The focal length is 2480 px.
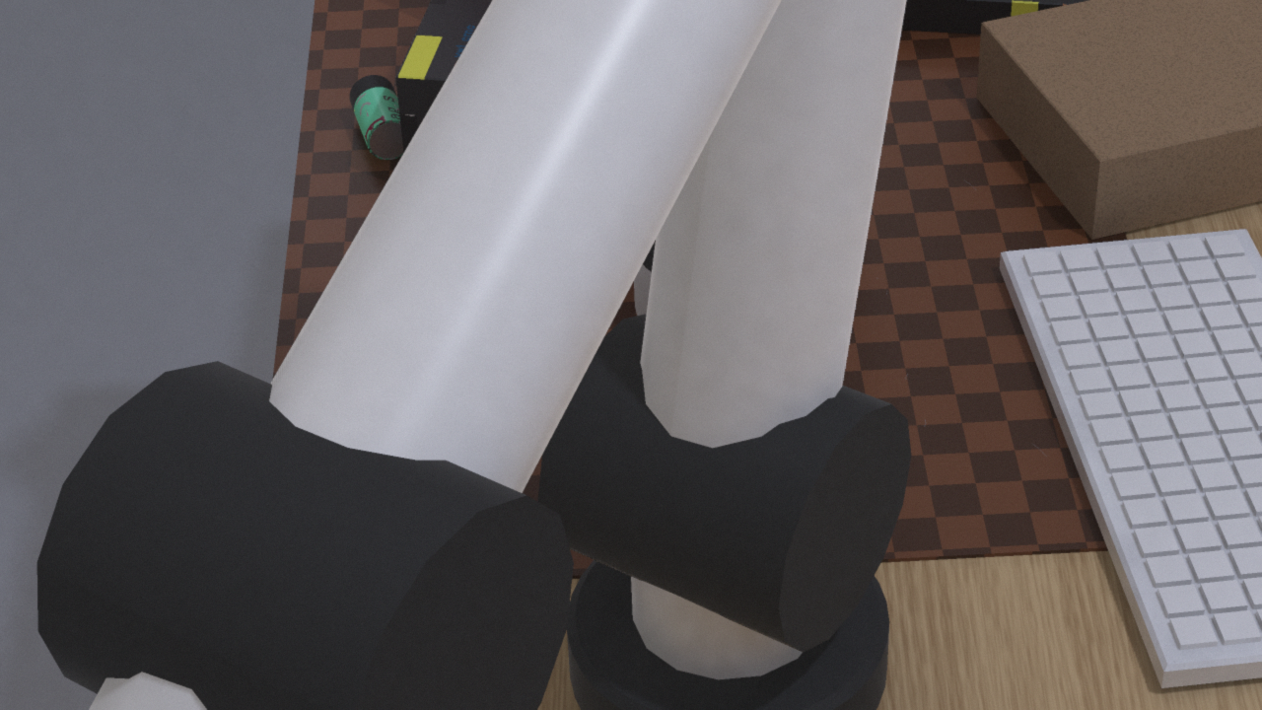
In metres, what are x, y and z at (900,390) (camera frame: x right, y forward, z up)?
(0.132, 1.214, -0.017)

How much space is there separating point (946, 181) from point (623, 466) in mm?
444

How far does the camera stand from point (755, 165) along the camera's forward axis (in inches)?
35.43

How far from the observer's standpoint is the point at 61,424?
233.3cm

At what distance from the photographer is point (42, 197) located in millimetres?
2627

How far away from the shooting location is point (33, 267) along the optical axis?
8.298ft

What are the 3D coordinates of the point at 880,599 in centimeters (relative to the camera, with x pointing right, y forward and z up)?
(10.6, 105.4, -10.4)

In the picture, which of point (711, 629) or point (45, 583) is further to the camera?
point (711, 629)

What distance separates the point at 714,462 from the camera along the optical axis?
950 mm

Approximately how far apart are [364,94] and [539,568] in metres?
0.73

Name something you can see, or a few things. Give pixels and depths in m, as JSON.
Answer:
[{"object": "battery", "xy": [378, 115], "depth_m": 1.374}]

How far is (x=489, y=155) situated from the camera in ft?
2.38

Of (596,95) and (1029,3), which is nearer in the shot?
(596,95)

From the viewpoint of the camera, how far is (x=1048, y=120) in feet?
4.35

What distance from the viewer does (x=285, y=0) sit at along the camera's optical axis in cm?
293.0

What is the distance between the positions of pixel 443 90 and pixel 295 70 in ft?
6.84

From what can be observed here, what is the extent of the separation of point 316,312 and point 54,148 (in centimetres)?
205.4

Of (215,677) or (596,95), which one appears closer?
(215,677)
